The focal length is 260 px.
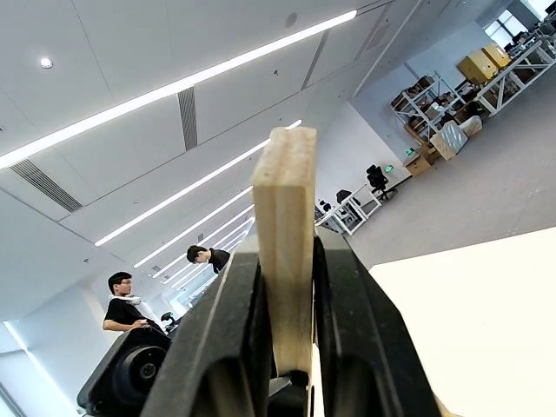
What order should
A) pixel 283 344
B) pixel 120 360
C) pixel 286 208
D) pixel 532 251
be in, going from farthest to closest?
1. pixel 532 251
2. pixel 120 360
3. pixel 283 344
4. pixel 286 208

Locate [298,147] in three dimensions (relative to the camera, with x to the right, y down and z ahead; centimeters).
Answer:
(0.3, -2.1, 7.3)

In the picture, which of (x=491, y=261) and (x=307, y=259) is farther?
(x=491, y=261)

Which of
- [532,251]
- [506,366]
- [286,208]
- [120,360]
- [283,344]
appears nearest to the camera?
[286,208]

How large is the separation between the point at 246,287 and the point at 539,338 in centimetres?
37.1

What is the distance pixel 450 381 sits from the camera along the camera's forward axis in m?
0.323

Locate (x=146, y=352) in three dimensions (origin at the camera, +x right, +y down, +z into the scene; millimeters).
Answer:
(-93, 85, 172)

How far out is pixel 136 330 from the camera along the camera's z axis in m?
0.185

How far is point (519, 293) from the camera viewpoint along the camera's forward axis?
0.354 metres

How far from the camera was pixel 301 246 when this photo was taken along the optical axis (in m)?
0.066

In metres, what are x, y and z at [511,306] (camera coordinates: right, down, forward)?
(0.292, 0.112, 0.347)

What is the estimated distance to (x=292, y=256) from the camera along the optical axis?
68mm

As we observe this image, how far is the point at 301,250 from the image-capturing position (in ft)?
0.220

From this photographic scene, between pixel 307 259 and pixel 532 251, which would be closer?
pixel 307 259

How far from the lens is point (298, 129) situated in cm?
8.4

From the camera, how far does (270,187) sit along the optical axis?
0.198 ft

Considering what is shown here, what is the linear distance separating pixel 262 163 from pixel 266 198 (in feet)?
0.035

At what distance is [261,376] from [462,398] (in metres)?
0.345

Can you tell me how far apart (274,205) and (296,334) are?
46 mm

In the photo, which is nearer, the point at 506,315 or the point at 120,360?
the point at 120,360

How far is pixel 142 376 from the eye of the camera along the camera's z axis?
0.167 meters

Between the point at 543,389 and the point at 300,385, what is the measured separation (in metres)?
0.284
